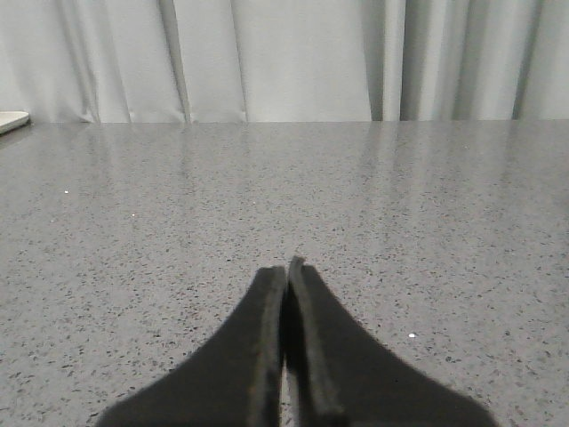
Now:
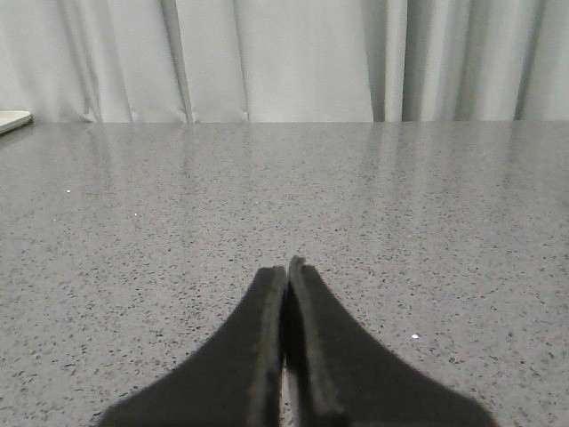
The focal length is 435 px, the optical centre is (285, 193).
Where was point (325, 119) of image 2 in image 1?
[324, 119]
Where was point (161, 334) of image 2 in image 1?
[158, 334]
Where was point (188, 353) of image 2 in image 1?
[185, 353]
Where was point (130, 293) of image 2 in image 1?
[127, 293]
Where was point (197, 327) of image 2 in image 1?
[195, 328]
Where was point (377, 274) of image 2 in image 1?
[374, 273]
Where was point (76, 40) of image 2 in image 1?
[74, 41]
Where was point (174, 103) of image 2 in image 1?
[172, 103]
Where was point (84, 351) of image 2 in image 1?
[81, 352]
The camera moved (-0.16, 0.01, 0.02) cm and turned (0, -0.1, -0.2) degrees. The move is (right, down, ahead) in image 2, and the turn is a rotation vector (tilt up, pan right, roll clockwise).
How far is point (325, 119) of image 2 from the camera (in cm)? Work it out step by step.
Match in image 1: (324, 119)
Lens distortion: small
With the camera's turn undone = (324, 119) rotated by (0, 0.1, 0.2) degrees = (325, 119)
Shift in x = 325 - 325 = 0 px, too small to triangulate
Estimated depth ≈ 68.1 cm
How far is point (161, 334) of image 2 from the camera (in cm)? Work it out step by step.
Match in image 1: (158, 334)
Lens distortion: small
With the camera's turn undone = (158, 334) rotated by (0, 0.1, 0.2) degrees = (158, 333)
Shift in x = 158 - 161 = -3 px, too small to triangulate
Estimated depth ≈ 23.5 cm
